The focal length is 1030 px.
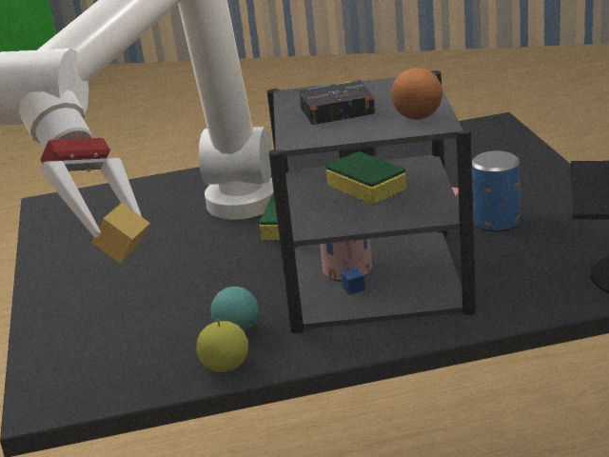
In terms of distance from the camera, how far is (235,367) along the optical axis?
1.342 m

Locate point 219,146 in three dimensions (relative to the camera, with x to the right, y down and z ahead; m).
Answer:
(-0.142, -0.138, 1.715)

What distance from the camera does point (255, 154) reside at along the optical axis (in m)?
1.711

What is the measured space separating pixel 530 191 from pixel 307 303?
492 mm

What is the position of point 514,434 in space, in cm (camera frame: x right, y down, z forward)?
(44.7, 43.9, 219.9)

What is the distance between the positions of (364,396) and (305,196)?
991 millimetres

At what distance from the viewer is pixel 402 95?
4.339 ft

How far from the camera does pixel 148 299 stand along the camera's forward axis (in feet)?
5.074

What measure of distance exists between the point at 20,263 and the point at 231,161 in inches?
15.34

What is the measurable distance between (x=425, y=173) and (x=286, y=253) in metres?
0.277

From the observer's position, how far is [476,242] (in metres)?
1.605

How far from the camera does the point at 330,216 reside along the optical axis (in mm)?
1422

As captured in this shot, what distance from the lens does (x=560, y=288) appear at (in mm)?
1459

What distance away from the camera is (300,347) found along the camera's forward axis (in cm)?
139.2

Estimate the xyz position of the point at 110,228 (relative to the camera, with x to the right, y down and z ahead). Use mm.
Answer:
(-228, -1, 1207)

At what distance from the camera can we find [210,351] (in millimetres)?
1321

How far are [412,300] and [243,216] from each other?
0.410 meters

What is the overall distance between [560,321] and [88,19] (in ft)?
2.478
